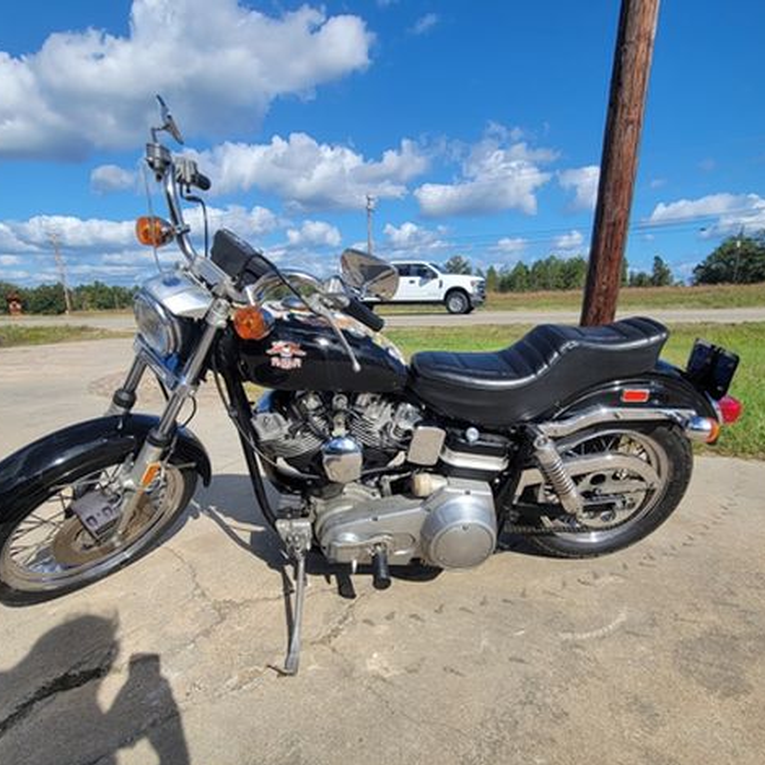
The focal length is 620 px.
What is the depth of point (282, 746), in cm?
137.4
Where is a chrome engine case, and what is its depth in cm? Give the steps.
Location: (410, 526)
Edges: (314, 528), (495, 524)
Size in pixels = sqrt((495 - 314)^2 + (528 - 524)^2) = 181 px
True size: about 51.0 cm
Distance = focal length * true size / size in pixels = 620 * 51.0 / 181 = 174.7 cm
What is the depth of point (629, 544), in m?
2.084
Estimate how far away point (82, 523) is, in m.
1.767
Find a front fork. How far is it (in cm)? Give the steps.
Location: (168, 417)
Edges: (113, 541), (214, 300)
Size in pixels = sqrt((214 - 113)^2 + (541 - 300)^2) = 261 px
True size: about 71.5 cm
Distance = focal length * true size / size in pixels = 620 * 71.5 / 261 = 169.8 cm
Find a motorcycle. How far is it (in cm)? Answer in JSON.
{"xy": [347, 428], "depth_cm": 174.2}
